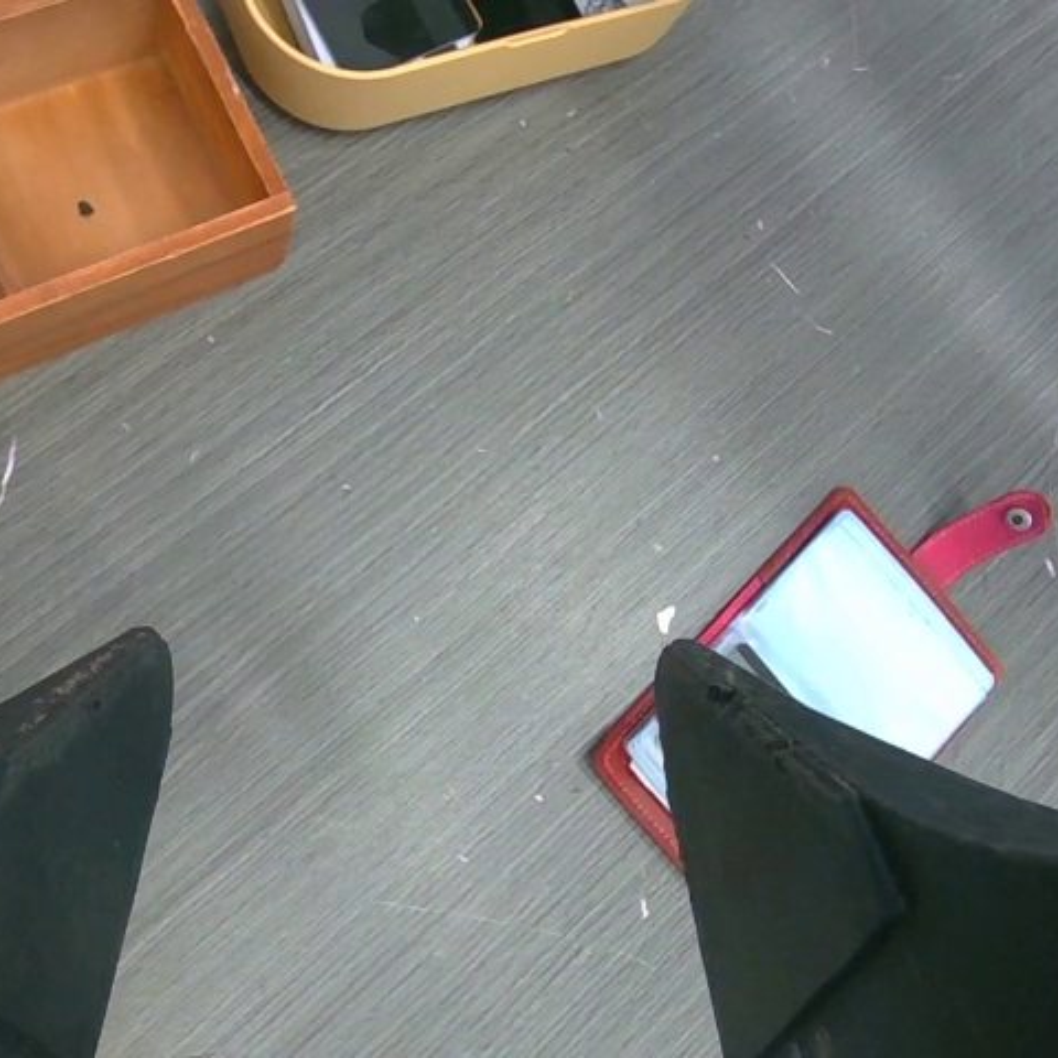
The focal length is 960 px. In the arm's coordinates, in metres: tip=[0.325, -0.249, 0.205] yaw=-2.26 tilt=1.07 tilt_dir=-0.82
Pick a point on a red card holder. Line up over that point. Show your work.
Red card holder: pixel (1012, 519)
Going straight down, the gripper lands at: (293, 680)
Offset right in the image ≈ 0.281 m
Offset up in the image ≈ 0.065 m
Image right, in the arm's axes = (cos(yaw), sin(yaw)) = (cos(-2.26), sin(-2.26)) = (-0.636, -0.772)
Image up, in the arm's axes = (-sin(yaw), cos(yaw)) = (0.772, -0.636)
Move = offset right * image right + offset up * image up = 0.281 * (-0.636, -0.772) + 0.065 * (0.772, -0.636) = (-0.129, -0.258) m
New position = tip + move = (0.325, -0.249) + (-0.129, -0.258) = (0.196, -0.507) m
Length of the move = sqrt((-0.129)^2 + (-0.258)^2) = 0.288 m
Lined up before moving (within 0.02 m)? 0.288 >= 0.02, so no
